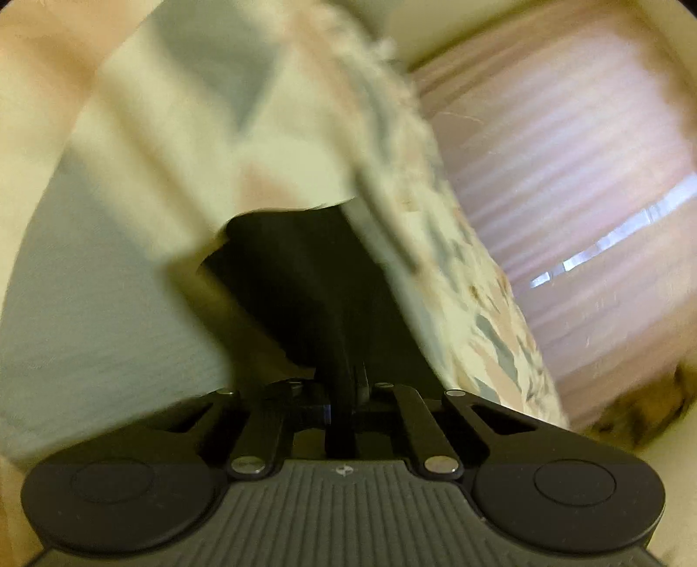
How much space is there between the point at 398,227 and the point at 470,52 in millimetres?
1931

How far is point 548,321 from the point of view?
175.6 cm

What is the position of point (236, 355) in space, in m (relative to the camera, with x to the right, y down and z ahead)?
(-0.046, 0.025, 0.129)

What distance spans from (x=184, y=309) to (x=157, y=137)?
0.097 metres

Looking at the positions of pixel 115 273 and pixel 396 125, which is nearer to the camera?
pixel 115 273

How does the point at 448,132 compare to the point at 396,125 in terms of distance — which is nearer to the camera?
the point at 396,125

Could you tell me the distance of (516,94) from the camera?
1.465 meters

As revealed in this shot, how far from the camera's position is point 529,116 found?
1.479 meters

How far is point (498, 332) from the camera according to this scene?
0.686 m

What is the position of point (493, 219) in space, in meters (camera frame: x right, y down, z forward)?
(0.880, -0.446, 1.758)

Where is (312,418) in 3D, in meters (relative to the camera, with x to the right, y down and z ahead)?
(-0.010, 0.038, 0.095)

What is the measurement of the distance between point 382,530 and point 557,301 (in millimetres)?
2107

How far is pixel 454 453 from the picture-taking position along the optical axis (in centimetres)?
6.3

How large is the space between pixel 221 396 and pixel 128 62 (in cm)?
19.2

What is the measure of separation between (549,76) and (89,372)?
2.243 meters

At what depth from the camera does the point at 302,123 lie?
23.9 centimetres

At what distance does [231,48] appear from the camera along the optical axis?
0.595 feet

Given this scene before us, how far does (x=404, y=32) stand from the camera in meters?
1.257

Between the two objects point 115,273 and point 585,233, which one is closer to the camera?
point 115,273

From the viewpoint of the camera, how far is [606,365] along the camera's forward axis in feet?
5.356

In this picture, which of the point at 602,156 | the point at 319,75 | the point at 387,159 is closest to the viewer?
the point at 319,75

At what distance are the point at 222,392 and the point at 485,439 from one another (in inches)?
2.98

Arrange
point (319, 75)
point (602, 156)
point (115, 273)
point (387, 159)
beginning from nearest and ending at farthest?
1. point (115, 273)
2. point (319, 75)
3. point (387, 159)
4. point (602, 156)
